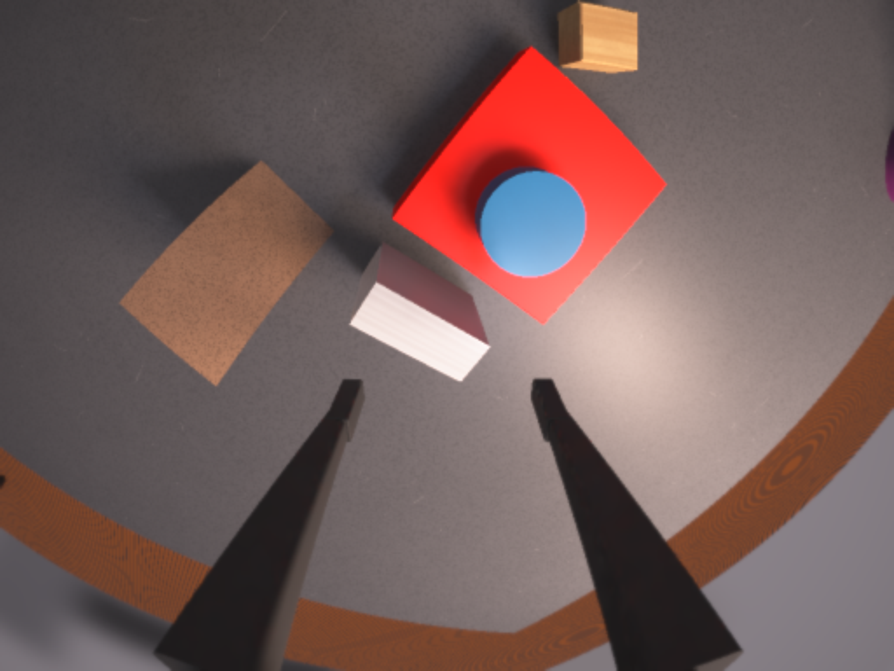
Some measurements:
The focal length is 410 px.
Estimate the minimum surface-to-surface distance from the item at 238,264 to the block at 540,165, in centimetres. 3
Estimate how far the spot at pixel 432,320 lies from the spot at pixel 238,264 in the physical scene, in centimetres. 9
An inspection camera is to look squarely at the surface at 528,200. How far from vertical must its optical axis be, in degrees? 0
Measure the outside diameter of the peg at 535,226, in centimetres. 5
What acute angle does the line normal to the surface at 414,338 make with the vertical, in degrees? 0
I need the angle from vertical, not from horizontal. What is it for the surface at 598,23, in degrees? 90
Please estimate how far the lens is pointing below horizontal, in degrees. 59
